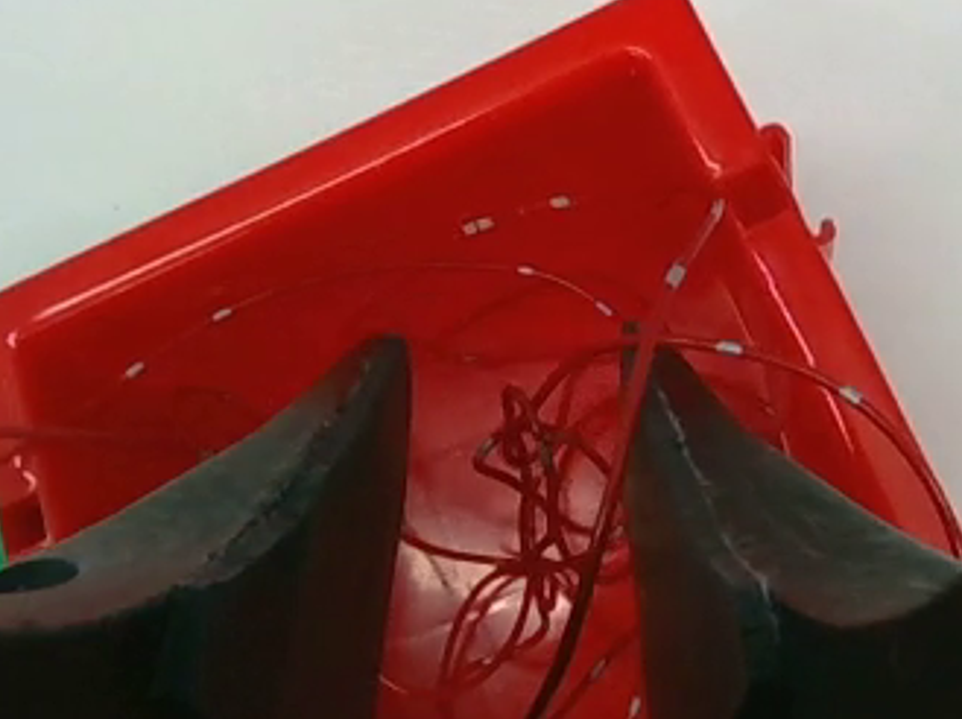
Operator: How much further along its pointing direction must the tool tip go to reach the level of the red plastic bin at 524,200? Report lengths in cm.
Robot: 3.5
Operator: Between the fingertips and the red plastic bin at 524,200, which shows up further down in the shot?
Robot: the fingertips
